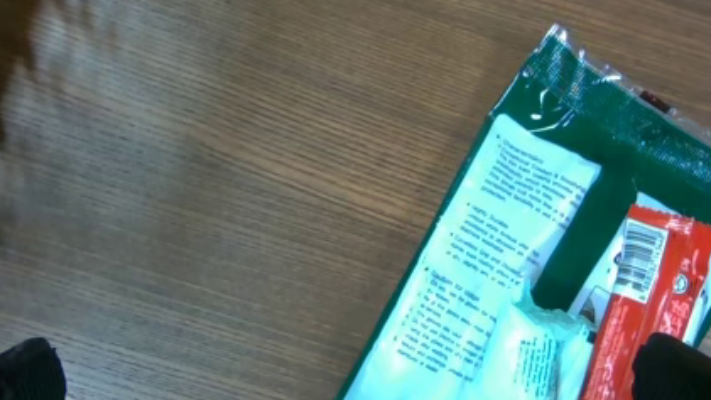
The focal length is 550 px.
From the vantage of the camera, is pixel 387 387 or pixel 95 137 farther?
pixel 95 137

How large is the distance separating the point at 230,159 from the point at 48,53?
10.2 centimetres

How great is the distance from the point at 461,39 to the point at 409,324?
0.448 feet

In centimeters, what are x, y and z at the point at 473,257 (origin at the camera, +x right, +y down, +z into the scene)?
(5.1, 2.5, 24.0)

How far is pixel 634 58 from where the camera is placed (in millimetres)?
265

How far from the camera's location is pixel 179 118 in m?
0.26

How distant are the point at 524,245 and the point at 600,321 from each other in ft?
0.15

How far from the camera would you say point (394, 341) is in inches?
9.28

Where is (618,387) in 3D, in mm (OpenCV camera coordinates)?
(102, 72, 215)

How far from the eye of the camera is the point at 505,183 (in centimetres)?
24.4

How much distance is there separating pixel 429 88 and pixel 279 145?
0.08m

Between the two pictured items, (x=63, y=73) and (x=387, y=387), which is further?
(x=63, y=73)

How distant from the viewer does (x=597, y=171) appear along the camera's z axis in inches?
9.80

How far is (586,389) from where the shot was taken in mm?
217

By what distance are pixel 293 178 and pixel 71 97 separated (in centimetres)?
11.1

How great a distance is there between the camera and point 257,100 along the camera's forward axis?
0.26m

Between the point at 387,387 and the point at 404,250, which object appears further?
the point at 404,250

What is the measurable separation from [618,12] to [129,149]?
0.25 metres

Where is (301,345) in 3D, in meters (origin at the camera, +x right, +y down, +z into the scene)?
(-0.025, 0.065, 0.251)

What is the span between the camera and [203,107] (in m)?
0.26

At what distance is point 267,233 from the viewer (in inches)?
9.97
